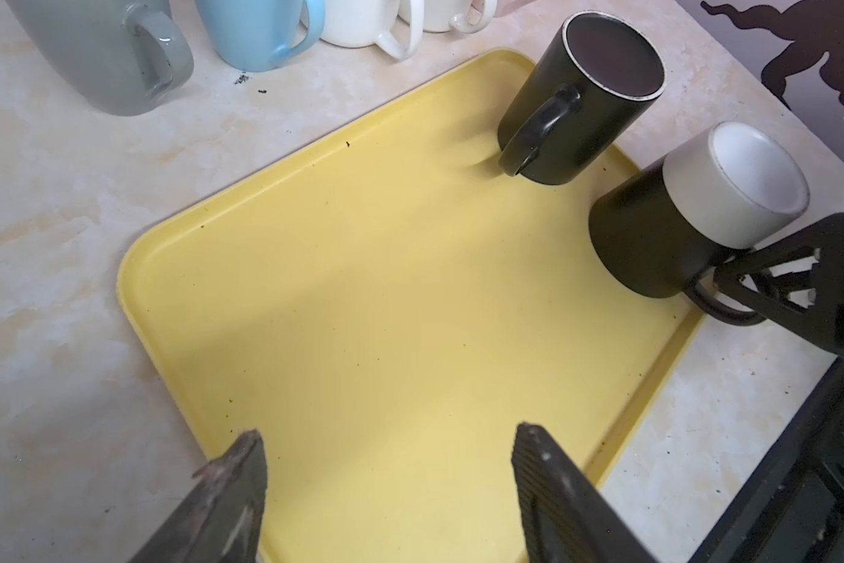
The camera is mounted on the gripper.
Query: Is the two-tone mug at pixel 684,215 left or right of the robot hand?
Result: Right
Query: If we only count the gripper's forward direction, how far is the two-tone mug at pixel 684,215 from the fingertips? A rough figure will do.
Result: 0.17 meters
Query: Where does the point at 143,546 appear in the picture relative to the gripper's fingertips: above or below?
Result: Below
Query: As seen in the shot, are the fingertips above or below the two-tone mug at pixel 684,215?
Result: Below
